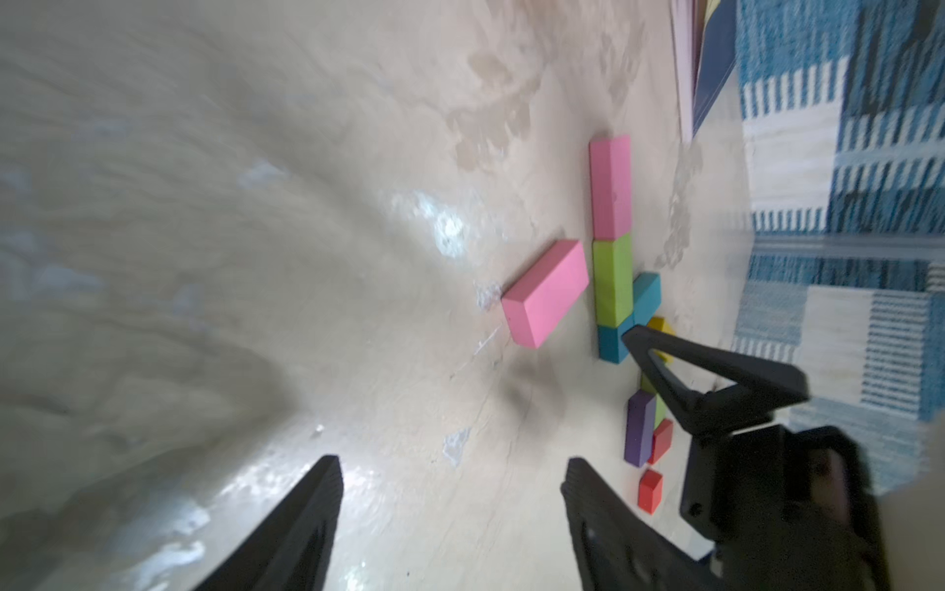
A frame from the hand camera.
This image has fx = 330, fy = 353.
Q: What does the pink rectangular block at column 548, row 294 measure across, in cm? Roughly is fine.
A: Looks like 3 cm.
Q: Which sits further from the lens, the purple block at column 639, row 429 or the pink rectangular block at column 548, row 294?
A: The farther one is the purple block.
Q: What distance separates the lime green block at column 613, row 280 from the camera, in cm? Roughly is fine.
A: I'd estimate 22 cm.
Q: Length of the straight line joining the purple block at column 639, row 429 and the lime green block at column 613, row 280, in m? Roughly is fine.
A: Approximately 0.16 m.
